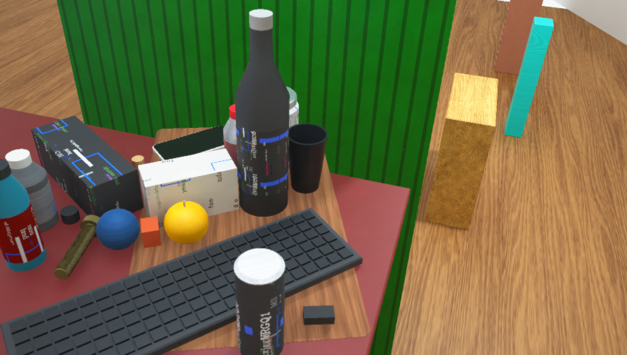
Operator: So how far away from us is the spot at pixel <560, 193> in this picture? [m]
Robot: 2.534
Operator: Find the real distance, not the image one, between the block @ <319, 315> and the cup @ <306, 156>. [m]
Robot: 0.264
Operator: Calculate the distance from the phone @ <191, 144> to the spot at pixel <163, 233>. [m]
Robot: 0.230
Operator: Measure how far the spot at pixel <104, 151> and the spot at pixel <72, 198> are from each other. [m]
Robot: 0.093
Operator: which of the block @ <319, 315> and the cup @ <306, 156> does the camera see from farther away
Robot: cup
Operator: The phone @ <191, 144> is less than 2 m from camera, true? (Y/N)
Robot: Y
